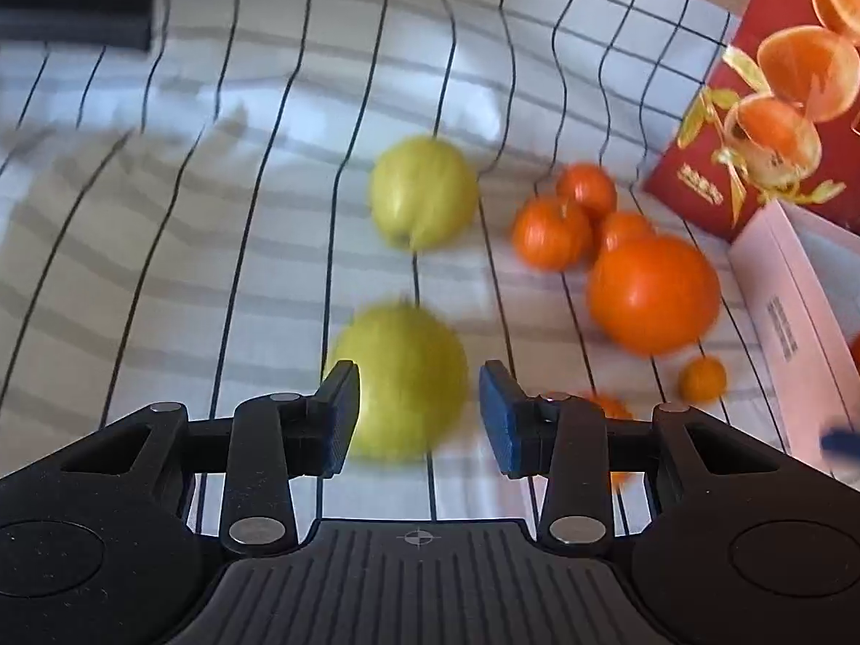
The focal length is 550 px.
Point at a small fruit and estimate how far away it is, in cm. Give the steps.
Pixel: (550, 229)
Edges: (548, 270), (556, 197)
Size in the image = √((556 - 548)² + (270 - 197)²) = 73 px
Real size ≈ 4.3 cm
Depth = focal length · real size / size in the image = 550 · 4.3 / 73 = 32.4 cm
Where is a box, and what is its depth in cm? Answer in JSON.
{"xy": [813, 284], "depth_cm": 29.3}
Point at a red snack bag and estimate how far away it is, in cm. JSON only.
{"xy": [800, 75], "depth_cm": 30.5}
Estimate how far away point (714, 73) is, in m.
0.346
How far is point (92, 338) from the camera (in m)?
0.212
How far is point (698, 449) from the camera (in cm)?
8.0
